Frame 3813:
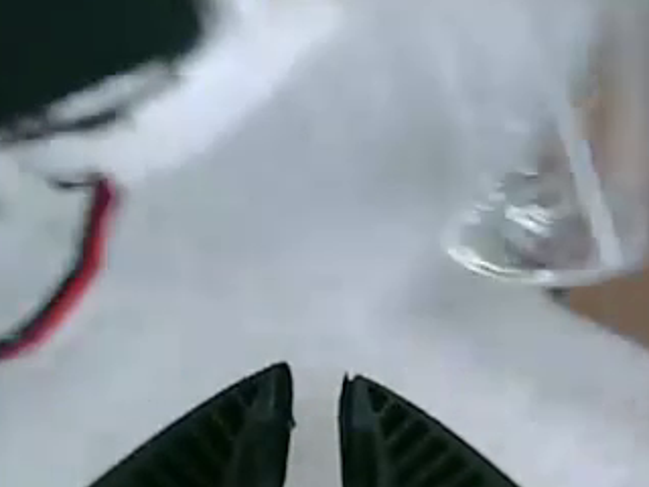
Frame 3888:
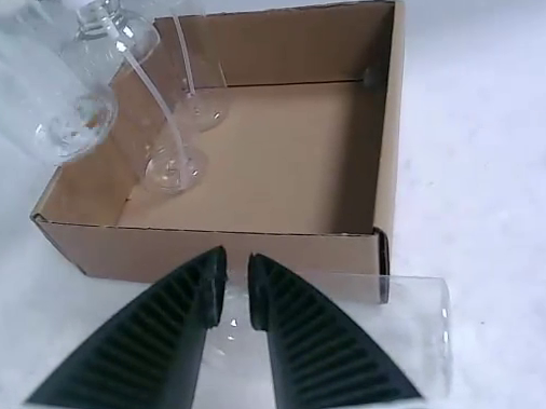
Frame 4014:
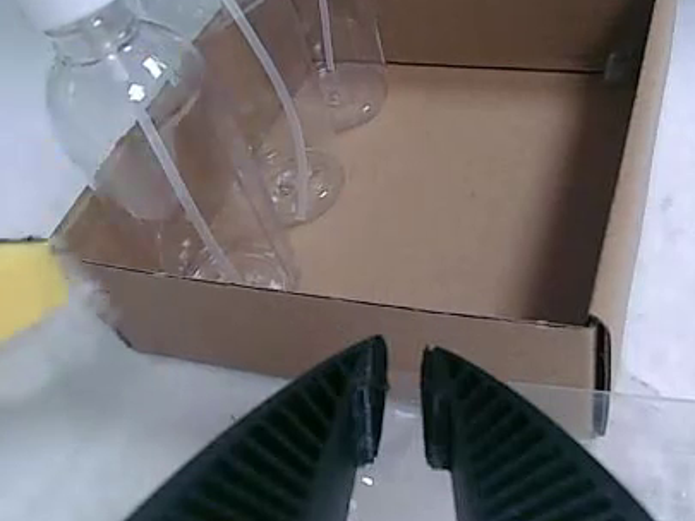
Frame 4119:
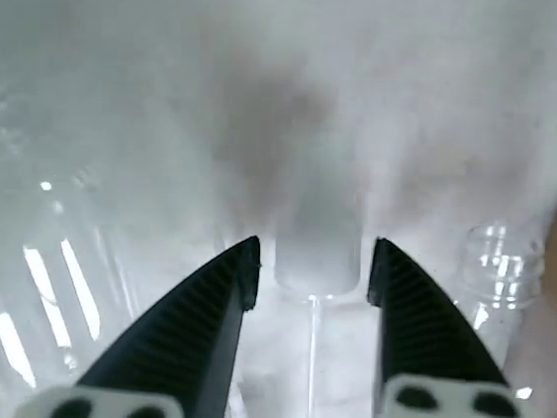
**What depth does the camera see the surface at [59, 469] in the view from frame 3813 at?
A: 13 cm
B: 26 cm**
B: 26 cm

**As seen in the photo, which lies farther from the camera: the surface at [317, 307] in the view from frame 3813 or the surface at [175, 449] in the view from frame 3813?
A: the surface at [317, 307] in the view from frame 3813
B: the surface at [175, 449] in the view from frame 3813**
A: the surface at [317, 307] in the view from frame 3813

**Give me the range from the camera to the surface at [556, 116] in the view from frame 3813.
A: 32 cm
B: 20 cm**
A: 32 cm

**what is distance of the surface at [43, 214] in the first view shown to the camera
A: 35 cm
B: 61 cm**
A: 35 cm

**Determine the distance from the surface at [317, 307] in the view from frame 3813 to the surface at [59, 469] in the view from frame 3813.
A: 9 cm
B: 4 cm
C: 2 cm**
A: 9 cm

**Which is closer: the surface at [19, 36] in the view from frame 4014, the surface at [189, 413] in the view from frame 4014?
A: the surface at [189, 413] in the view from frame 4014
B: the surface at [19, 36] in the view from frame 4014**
A: the surface at [189, 413] in the view from frame 4014

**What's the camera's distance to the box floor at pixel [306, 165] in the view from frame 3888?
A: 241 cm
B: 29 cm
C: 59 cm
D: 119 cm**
B: 29 cm

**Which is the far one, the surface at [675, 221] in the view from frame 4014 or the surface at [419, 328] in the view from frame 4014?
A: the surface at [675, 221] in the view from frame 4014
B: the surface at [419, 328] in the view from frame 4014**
A: the surface at [675, 221] in the view from frame 4014

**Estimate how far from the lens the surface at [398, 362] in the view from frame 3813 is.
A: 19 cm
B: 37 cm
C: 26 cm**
C: 26 cm

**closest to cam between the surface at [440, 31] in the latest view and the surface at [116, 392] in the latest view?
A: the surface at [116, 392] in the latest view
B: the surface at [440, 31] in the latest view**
A: the surface at [116, 392] in the latest view

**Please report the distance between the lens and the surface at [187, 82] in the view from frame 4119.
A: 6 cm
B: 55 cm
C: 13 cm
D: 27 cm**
C: 13 cm

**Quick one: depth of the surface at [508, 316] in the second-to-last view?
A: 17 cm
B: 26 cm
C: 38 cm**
B: 26 cm

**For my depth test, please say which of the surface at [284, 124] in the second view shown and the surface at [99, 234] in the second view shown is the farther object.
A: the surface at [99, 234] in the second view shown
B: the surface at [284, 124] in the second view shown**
B: the surface at [284, 124] in the second view shown

